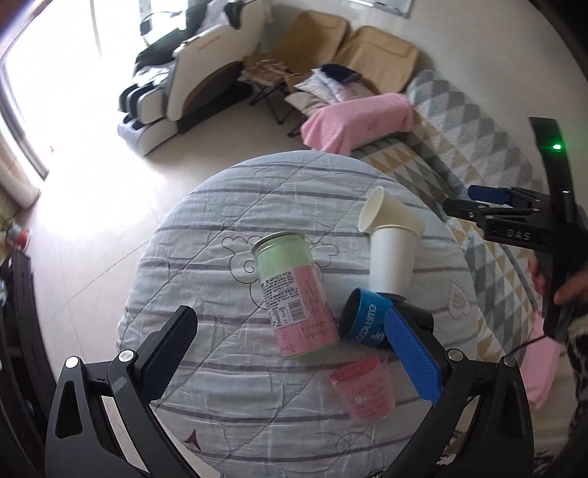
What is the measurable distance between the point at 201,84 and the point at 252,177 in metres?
1.35

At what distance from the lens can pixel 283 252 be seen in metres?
0.24

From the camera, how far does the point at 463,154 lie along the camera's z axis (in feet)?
2.68

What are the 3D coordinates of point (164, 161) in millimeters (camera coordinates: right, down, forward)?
(-829, -536, 1280)

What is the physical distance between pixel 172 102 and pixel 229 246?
1.36 meters

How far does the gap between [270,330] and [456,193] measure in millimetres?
1183

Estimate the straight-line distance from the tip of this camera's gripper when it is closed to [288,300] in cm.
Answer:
8.9

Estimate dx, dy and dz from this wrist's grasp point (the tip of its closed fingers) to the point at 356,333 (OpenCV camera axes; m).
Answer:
(0.071, 0.061, 0.086)

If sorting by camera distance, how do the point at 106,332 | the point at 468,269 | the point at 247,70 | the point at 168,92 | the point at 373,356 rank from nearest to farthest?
the point at 373,356 < the point at 468,269 < the point at 106,332 < the point at 168,92 < the point at 247,70

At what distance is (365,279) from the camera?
30.0cm

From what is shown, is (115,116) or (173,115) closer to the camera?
(173,115)

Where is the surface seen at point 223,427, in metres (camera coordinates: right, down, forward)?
(-0.078, 0.220, 0.193)

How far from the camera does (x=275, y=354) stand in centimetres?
24.6

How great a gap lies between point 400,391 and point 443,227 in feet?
1.00

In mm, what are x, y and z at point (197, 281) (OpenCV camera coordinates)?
(-117, 50, 273)

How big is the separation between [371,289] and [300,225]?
136 mm

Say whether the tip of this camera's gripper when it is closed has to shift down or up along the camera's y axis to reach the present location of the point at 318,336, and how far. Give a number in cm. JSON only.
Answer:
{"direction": "down", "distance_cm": 5.6}

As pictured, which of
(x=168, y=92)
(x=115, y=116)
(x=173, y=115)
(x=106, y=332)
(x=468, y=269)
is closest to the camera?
(x=468, y=269)

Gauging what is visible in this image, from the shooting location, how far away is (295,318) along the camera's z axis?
209 mm

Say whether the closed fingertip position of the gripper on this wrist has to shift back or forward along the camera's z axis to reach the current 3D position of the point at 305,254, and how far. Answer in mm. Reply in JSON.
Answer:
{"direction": "forward", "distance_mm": 114}

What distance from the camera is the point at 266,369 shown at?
0.24 metres

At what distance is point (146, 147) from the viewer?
1.24m

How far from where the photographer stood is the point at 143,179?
120.2cm

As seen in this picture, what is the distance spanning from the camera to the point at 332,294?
0.29 m

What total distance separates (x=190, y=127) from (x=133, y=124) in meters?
0.44

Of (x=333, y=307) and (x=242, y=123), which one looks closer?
(x=333, y=307)
